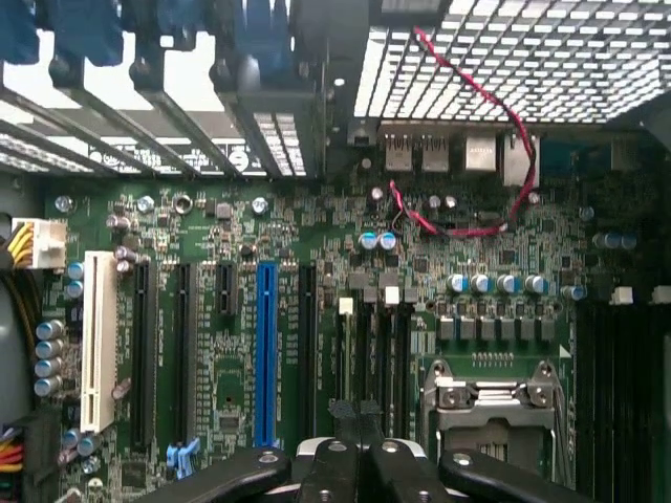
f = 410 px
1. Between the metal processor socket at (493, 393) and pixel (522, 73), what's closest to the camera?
Pixel (522, 73).
